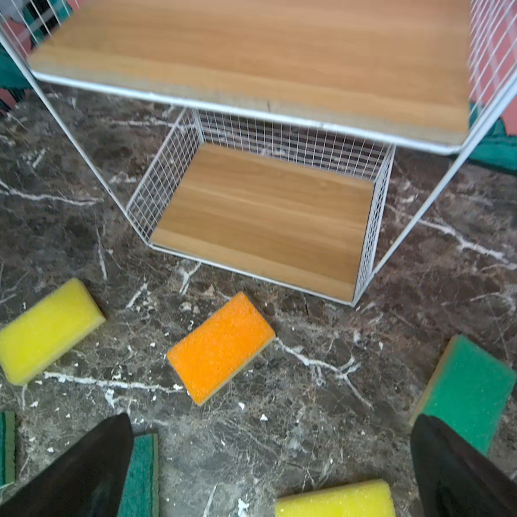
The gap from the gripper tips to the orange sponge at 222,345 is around 26.1cm.
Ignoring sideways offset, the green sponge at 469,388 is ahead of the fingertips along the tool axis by 16.7cm.
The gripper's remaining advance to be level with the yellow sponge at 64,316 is 24.2cm.
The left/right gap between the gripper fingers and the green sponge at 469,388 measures 22.5cm to the right.
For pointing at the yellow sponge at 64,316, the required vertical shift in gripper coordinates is down.
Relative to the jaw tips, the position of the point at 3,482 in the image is lower.
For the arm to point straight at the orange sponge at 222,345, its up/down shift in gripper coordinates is 14.6cm down.
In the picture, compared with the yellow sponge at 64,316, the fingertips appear lower.
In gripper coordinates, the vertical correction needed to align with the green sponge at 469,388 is 16.9cm down.
